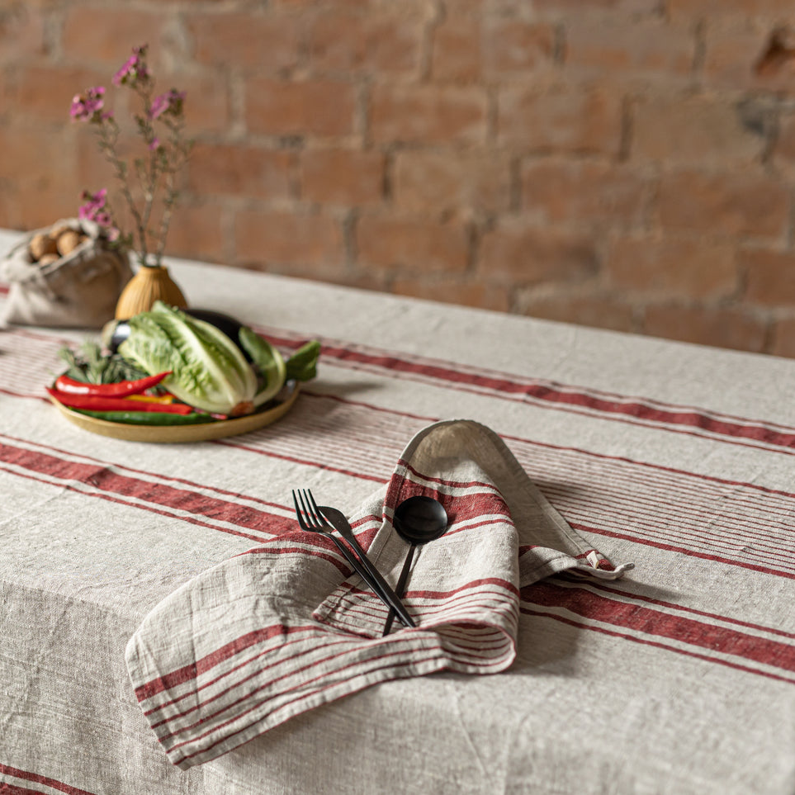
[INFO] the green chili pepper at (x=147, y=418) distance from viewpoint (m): 1.9
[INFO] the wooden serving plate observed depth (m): 1.9
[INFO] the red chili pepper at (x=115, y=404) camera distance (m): 1.9
